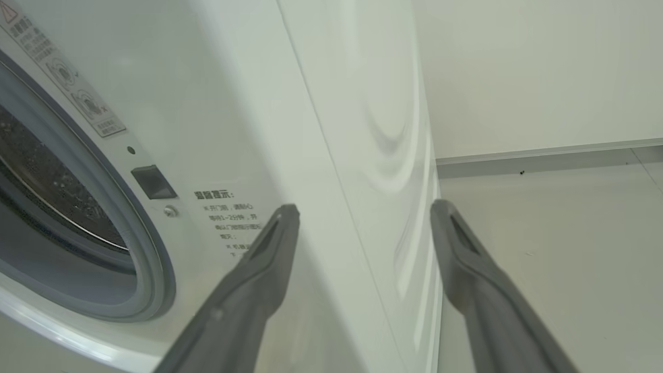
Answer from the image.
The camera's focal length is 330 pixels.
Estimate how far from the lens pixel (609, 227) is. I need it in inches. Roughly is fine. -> Pixel (609, 227) has a depth from the camera of 24 inches.
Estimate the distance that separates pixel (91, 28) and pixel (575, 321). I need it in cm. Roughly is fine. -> Between pixel (91, 28) and pixel (575, 321), the distance is 67 centimeters.
